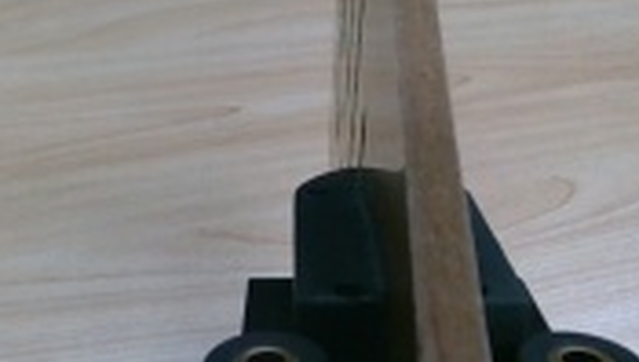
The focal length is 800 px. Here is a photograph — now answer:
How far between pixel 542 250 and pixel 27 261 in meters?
0.174

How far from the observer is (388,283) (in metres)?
0.083

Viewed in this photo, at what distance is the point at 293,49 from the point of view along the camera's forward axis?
1.103ft

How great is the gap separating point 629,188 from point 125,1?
0.222 meters

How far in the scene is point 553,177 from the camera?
0.989 feet

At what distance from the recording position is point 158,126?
0.981 ft

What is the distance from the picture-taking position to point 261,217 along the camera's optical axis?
275mm

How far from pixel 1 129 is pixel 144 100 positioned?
2.11 inches

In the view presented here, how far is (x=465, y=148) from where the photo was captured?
30.7 centimetres

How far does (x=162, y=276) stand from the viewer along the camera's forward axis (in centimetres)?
25.5

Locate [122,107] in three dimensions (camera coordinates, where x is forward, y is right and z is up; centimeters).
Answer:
(30.4, -7.6, 2.8)

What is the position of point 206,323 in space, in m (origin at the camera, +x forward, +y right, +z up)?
(0.245, -0.035, -0.044)

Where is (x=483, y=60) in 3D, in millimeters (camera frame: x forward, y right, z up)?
(343, 70, 51)

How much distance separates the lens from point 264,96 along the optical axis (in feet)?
1.035

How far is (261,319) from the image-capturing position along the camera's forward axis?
91 millimetres
